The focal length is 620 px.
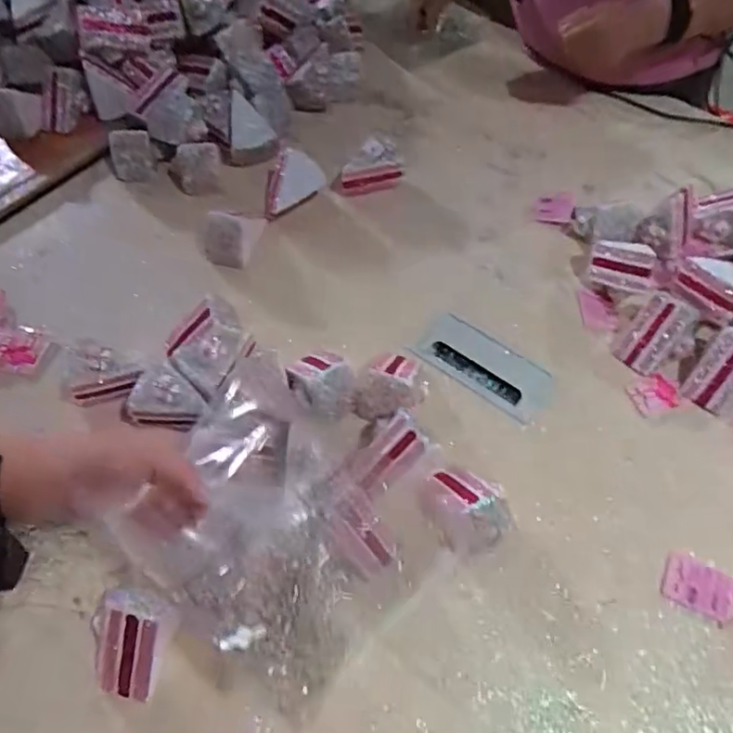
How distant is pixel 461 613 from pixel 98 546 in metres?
0.361

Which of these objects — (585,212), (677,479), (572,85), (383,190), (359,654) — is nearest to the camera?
(359,654)

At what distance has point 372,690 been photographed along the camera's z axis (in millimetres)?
548

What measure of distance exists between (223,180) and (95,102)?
252mm

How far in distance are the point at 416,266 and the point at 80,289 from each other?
17.64 inches

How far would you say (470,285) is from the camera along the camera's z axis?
828 mm

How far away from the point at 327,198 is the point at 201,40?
0.349 metres

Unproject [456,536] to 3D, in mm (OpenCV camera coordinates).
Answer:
(88, 165, 604)

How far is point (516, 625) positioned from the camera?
1.891 ft

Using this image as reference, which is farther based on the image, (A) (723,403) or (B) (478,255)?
(B) (478,255)

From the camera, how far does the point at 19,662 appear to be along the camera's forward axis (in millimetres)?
561

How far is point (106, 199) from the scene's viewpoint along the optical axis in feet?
2.917

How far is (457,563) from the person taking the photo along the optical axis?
59.8cm

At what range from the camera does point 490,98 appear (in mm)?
967

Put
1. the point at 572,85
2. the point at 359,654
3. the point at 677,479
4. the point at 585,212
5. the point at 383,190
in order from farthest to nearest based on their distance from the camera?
the point at 572,85 → the point at 383,190 → the point at 585,212 → the point at 677,479 → the point at 359,654

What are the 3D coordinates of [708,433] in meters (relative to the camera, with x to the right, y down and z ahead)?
(0.368, 0.072, 0.669)

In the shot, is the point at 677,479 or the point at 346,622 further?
the point at 677,479

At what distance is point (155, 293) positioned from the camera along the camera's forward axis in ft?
2.662

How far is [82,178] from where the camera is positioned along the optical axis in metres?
0.904

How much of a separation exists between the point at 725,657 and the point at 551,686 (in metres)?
0.155

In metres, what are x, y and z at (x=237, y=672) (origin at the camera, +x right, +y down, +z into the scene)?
(-0.117, 0.276, 0.562)

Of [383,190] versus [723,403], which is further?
[383,190]

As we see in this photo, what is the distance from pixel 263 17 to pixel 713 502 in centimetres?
94.9
